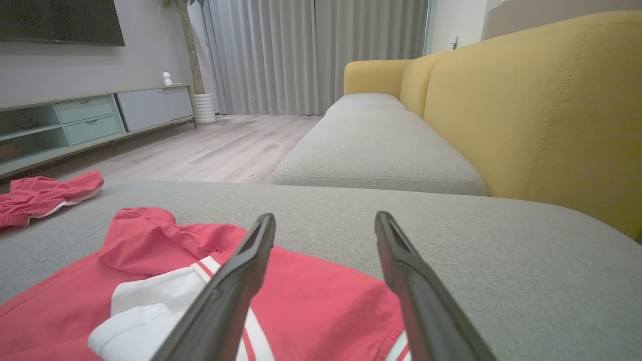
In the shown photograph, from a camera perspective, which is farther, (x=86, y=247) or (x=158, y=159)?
(x=158, y=159)

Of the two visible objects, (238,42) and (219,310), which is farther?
(238,42)

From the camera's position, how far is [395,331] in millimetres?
176

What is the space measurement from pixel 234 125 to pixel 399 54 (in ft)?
7.497

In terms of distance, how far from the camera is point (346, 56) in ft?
10.682

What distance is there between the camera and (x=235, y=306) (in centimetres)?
7.2

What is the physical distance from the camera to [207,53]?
3.451 m

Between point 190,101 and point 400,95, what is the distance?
7.525ft

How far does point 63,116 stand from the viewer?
1.600 m

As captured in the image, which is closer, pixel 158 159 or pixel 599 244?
pixel 599 244

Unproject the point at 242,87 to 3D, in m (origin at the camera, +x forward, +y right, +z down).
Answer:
(3.678, -1.181, -1.686)

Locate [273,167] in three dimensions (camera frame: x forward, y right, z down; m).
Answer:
(1.667, -0.326, -0.226)

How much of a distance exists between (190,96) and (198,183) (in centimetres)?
283.3

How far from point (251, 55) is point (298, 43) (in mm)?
708

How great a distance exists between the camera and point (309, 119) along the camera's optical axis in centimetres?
329.7

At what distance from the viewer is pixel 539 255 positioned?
0.274m

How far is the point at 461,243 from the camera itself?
0.960 feet
